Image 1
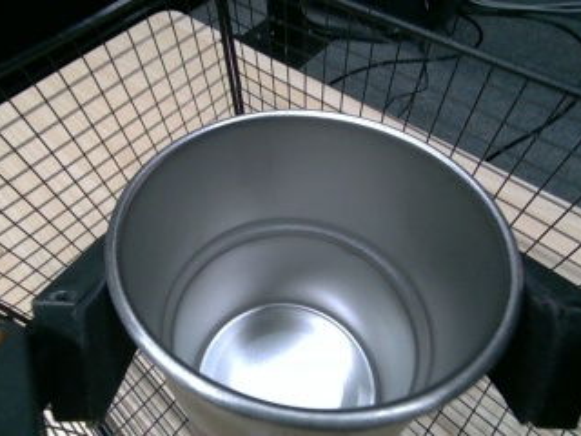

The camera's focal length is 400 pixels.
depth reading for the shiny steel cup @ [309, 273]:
0.125 m
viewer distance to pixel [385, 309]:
0.108 m
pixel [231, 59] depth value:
0.247 m
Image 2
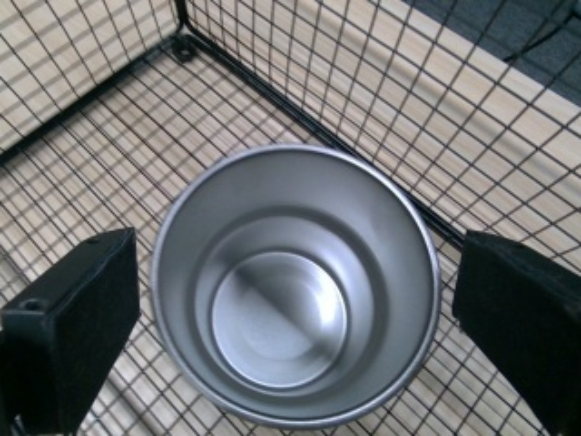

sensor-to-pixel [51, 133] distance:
0.216 m
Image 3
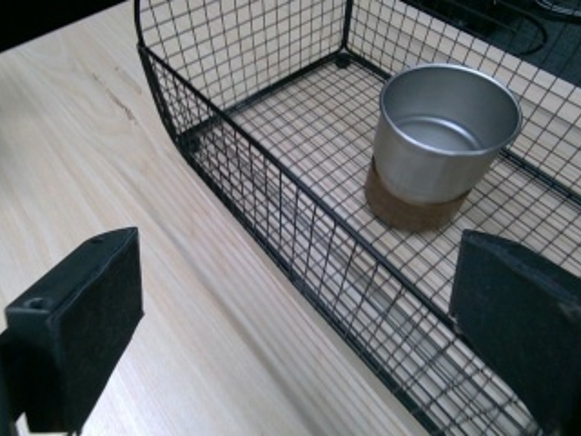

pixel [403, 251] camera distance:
0.286 m
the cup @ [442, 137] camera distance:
0.275 m
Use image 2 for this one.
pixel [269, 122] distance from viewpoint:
0.233 m
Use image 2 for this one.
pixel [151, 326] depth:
0.185 m
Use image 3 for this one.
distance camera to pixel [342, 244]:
0.288 m
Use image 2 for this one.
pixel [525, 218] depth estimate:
0.221 m
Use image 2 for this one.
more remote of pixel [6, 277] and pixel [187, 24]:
pixel [187, 24]
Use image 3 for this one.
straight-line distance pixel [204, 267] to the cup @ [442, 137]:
0.186 m
